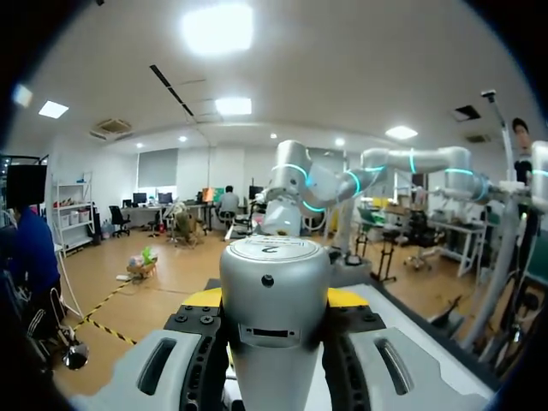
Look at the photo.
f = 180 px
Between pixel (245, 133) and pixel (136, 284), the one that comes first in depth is pixel (136, 284).
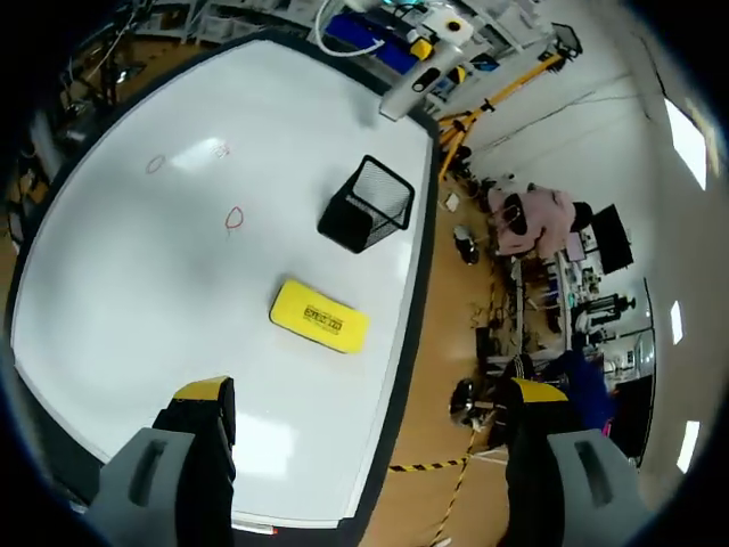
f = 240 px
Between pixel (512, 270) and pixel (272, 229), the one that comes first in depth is pixel (272, 229).
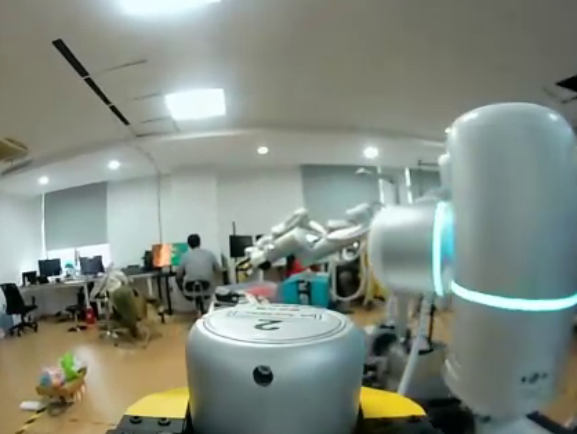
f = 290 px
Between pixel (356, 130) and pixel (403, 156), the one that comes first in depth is pixel (356, 130).
